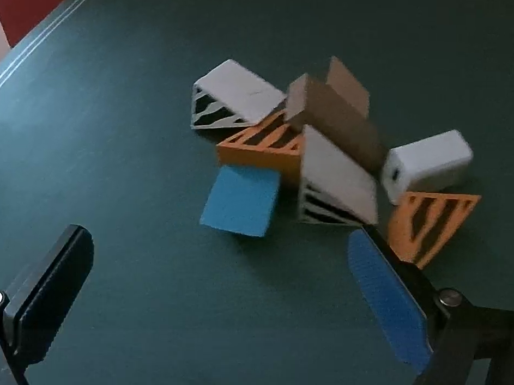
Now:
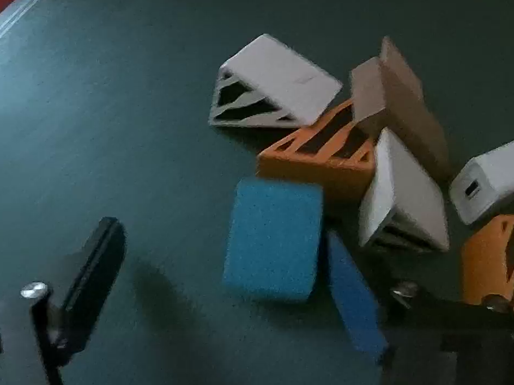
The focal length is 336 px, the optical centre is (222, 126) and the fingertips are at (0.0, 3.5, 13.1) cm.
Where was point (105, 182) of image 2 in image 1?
[106, 177]
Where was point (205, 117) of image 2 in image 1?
[188, 123]
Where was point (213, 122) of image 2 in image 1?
[193, 127]
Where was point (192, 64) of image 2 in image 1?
[183, 81]
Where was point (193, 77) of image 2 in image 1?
[182, 92]
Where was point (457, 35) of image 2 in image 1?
[416, 48]
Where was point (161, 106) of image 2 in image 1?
[154, 116]
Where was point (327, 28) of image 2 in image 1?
[296, 47]
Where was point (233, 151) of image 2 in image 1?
[207, 148]
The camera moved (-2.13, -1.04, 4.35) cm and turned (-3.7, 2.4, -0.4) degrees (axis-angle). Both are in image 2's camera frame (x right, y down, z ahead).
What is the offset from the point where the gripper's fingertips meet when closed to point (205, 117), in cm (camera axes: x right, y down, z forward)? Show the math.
Same point in image 1: (188, 123)
Lens distortion: small
Without the rotation = (188, 123) rotated by (3.7, -2.4, 0.4) degrees = (174, 101)
Disparity in x = 174 − 205 = -31 px
Pixels from centre = 174 − 222 = -48 px
Depth = (focal length × move right − pixels from centre × move ahead) / disparity = (336 × (-2.13) − (-48) × 4.35) / (-31) = (-715.68 − (-208.8)) / (-31) = -506.88 / (-31) = 16.4 cm
Right of the camera = (x − centre x) × depth / focal length = (205 − 222) × 16.4 / 336 = -0.8 cm
Down from the camera = (y − centre y) × depth / focal length = (117 − 126) × 16.4 / 336 = -0.4 cm
From the fingertips = (right, down, depth) − fingertips = (-0.8, -0.4, 16.4) − (0.0, 3.5, 13.1) = (-0.8, -3.9, 3.3) cm
Would closing now pinch that exact spot? no
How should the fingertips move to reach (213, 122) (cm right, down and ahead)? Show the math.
Same point in image 1: (193, 127)
Lens distortion: small
Without the rotation = (193, 127) rotated by (3.7, -2.4, 0.4) degrees = (179, 105)
Disparity in x = 179 − 213 = -34 px
Pixels from centre = 179 − 222 = -43 px
Depth = (focal length × move right − pixels from centre × move ahead) / disparity = (336 × (-2.13) − (-43) × 4.35) / (-34) = (-715.68 − (-187.05)) / (-34) = -528.63 / (-34) = 15.5 cm
Right of the camera = (x − centre x) × depth / focal length = (213 − 222) × 15.5 / 336 = -0.4 cm
Down from the camera = (y − centre y) × depth / focal length = (122 − 126) × 15.5 / 336 = -0.2 cm
From the fingertips = (right, down, depth) − fingertips = (-0.4, -0.2, 15.5) − (0.0, 3.5, 13.1) = (-0.4, -3.7, 2.4) cm
Would closing now pinch that exact spot? no
